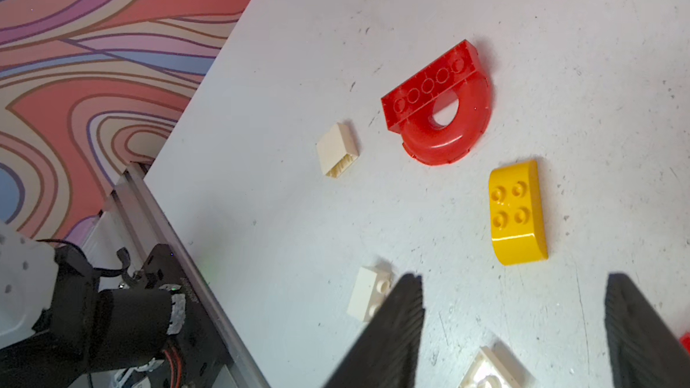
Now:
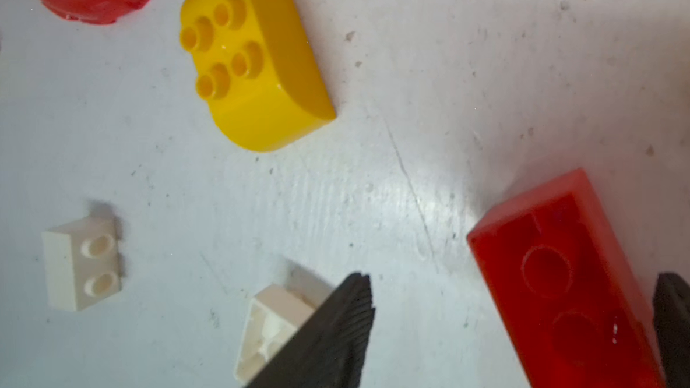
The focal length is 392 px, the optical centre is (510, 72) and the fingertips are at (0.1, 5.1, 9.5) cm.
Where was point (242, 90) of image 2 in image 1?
[512, 229]
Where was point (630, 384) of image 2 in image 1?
out of view
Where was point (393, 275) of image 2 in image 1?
[559, 366]
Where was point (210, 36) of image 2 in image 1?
[503, 197]
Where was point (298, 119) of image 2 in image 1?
[534, 253]
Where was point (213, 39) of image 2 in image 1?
[504, 199]
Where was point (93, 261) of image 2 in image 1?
[379, 294]
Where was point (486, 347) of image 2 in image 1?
out of view
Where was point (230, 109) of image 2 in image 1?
[505, 238]
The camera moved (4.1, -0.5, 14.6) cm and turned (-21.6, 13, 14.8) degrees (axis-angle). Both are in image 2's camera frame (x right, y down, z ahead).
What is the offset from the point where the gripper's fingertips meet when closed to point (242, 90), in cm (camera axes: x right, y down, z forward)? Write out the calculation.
In image 1: (512, 229)
Lens distortion: small
With the camera's turn undone = (512, 229) rotated by (21.6, -13, -14.8) degrees = (444, 82)
Shift in x = 444 - 242 = 202 px
Pixels from centre = 444 - 510 = -66 px
Depth = (focal length · move right - pixels from centre · move ahead) / shift = (392 · 4.1 - (-66) · 14.6) / 202 = (1607.2 - (-963.6)) / 202 = 2570.8 / 202 = 12.7 cm
Right of the camera = (x - centre x) · depth / focal length = (242 - 510) · 12.7 / 392 = -8.7 cm
Down from the camera = (y - centre y) · depth / focal length = (90 - 72) · 12.7 / 392 = 0.6 cm
From the fingertips = (right, down, depth) - fingertips = (-8.7, 0.6, 12.7) - (0.1, 5.1, 9.5) = (-8.8, -4.5, 3.2) cm
If I closed now, would that point be between the fingertips? no
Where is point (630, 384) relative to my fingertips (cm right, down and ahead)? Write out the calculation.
In image 1: out of view, so can't triangulate
Depth ≈ 9.3 cm
Right of the camera ≈ 2.9 cm
Down from the camera ≈ 6.9 cm
From the fingertips = (right, down, depth) - fingertips = (2.9, 6.9, 9.3) - (0.1, 5.1, 9.5) = (2.8, 1.8, -0.2) cm
If I closed now, would that point be between the fingertips? maybe
